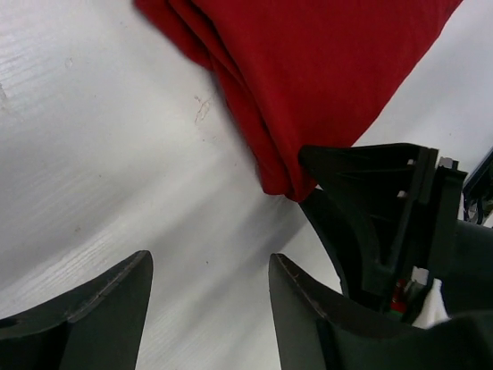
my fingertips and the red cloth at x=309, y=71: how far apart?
Looks like 0.160 m.
